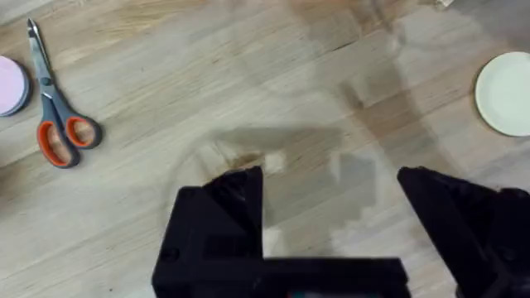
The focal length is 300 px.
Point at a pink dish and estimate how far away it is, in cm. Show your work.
Pixel: (12, 87)
Edges: (16, 60), (16, 112)
Size in pixels = 112 - 60 = 52 px
Actual size ≈ 6.9 cm
Depth = focal length * actual size / size in pixels = 300 * 6.9 / 52 = 39.8 cm
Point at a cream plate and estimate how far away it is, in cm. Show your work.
Pixel: (505, 93)
Edges: (501, 54), (501, 133)
Size in pixels = 133 - 54 = 79 px
Actual size ≈ 10.8 cm
Depth = focal length * actual size / size in pixels = 300 * 10.8 / 79 = 41.0 cm
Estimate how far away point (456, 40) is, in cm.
41.6
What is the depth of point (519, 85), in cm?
40.8
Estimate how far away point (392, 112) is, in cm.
41.2
